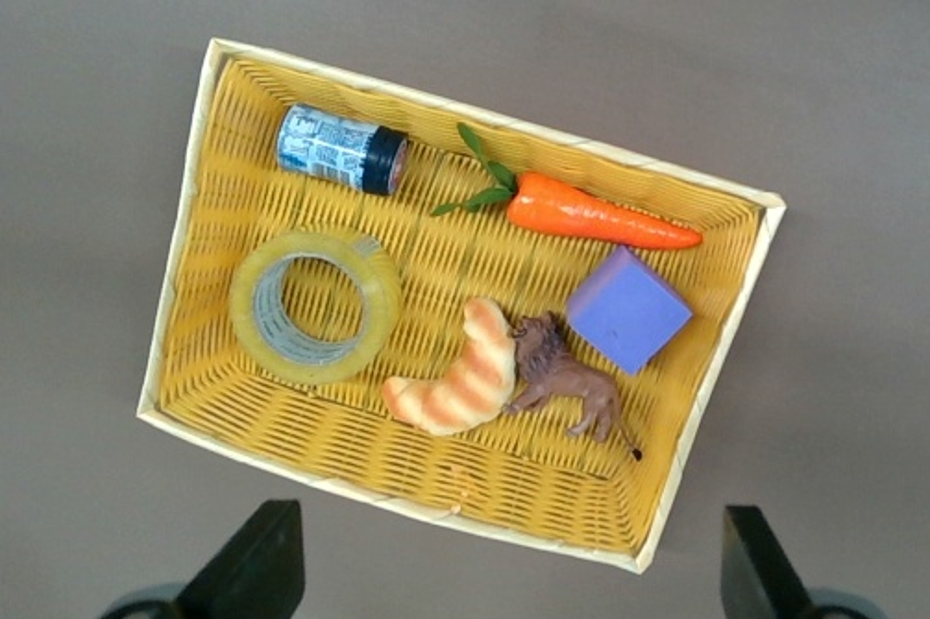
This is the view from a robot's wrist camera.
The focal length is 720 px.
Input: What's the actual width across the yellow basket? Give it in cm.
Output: 38.8
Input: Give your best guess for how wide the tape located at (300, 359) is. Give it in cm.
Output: 11.8
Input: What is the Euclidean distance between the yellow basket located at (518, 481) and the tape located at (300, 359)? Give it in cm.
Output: 19.0
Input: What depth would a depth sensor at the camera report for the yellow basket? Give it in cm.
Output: 55.8
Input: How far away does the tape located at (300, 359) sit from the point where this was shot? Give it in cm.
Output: 51.9
